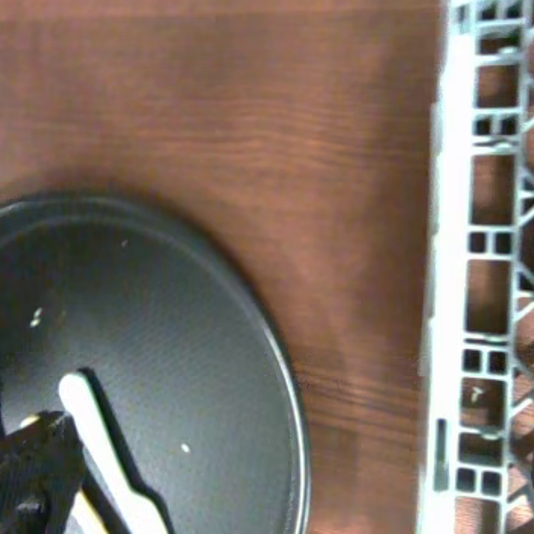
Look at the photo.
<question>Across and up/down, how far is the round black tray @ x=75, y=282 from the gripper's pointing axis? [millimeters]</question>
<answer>175mm to the left, then 96mm down.</answer>
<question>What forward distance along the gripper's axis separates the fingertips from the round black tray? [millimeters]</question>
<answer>Around 251mm.</answer>
